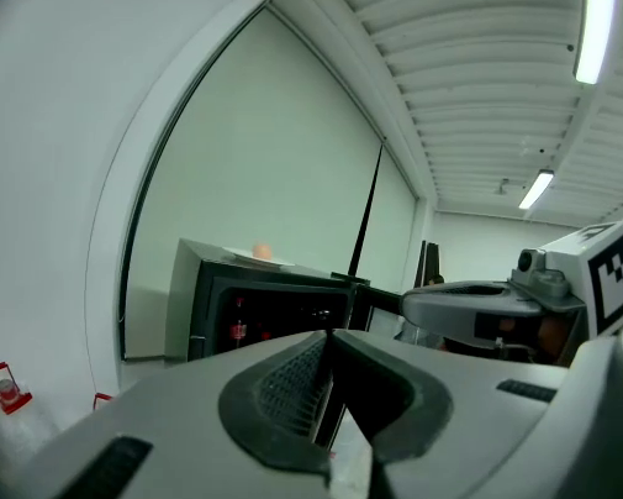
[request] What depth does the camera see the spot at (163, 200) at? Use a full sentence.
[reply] In camera coordinates, the spot at (163, 200) has a depth of 0.66 metres.
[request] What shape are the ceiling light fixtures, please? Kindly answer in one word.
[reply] Rectangular
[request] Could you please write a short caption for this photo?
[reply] Robot gripper near an open mini fridge
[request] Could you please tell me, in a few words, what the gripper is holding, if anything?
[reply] Nothing clearly visible
